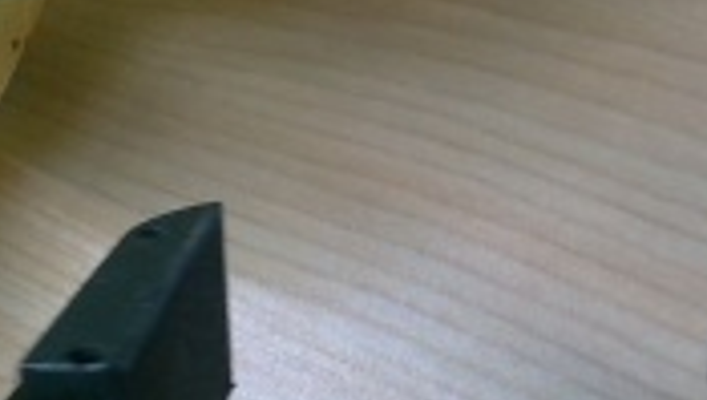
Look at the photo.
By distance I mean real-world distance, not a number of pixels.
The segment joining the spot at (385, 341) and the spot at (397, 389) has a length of 0.3 inches.
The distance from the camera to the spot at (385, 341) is 5.6 inches.
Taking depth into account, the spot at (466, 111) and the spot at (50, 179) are 3.2 inches apart.
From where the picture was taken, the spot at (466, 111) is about 6.5 inches away.
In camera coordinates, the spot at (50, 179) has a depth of 6.9 inches.
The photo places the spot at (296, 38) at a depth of 7.2 inches.
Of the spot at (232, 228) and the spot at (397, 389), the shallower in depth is the spot at (397, 389).
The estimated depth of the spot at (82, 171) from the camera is 6.9 inches.
